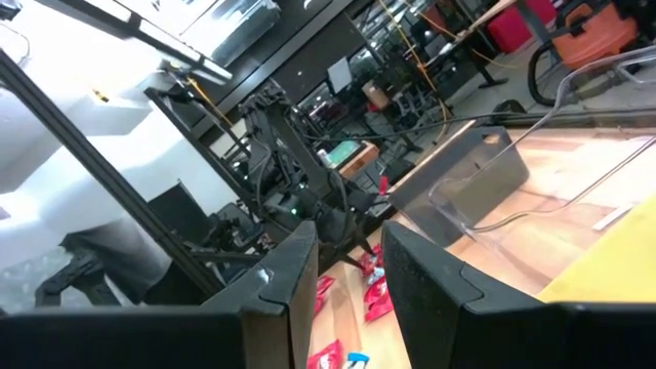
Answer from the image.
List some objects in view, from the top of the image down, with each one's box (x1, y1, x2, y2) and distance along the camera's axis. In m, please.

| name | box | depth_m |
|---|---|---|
| orange vacuum cleaner | [528, 0, 641, 106] | 2.388 |
| red bin | [487, 0, 557, 53] | 3.871 |
| clear plastic container | [428, 47, 656, 293] | 0.422 |
| black computer monitor | [327, 57, 353, 95] | 4.110 |
| black computer monitor | [148, 182, 211, 245] | 3.222 |
| yellow sheet | [537, 196, 656, 302] | 0.236 |
| red snack bag | [364, 277, 393, 322] | 0.484 |

